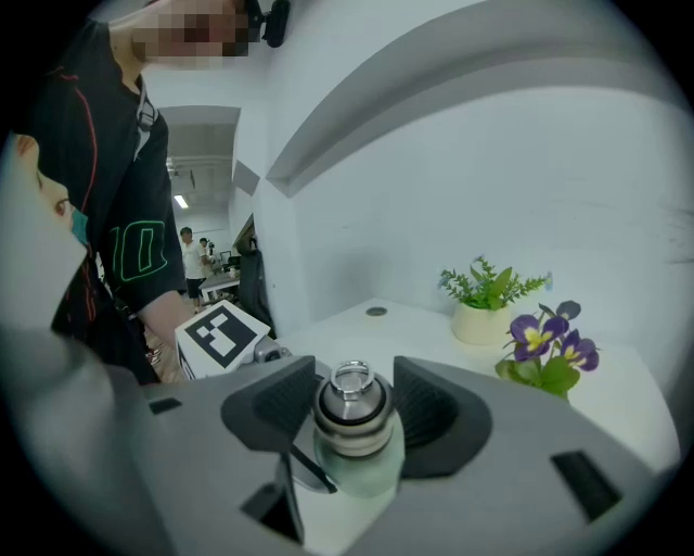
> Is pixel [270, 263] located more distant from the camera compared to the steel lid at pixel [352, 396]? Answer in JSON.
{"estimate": true}
